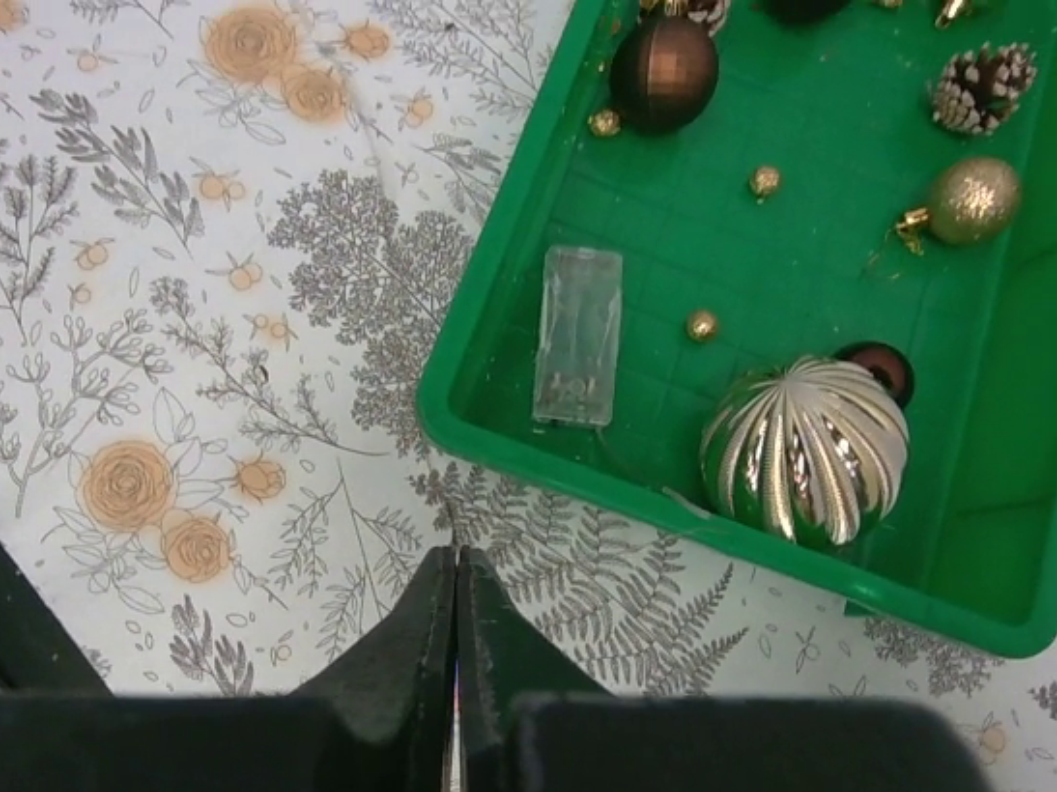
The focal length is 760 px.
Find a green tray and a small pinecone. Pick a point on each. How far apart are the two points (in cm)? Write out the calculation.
Green tray: at (826, 101), depth ~ 37.1 cm
Small pinecone: at (980, 87), depth ~ 34.7 cm
Difference in the image plane ~ 6.0 cm
Depth difference = 37.1 - 34.7 = 2.4 cm
Straight-line distance = sqrt(difference in the image plane**2 + depth difference**2) = sqrt(6.0**2 + 2.4**2) = 6.5 cm
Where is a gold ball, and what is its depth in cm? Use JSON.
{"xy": [700, 327], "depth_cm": 33.7}
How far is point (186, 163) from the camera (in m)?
0.35
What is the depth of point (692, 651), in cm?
32.2
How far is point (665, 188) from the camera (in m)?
0.36
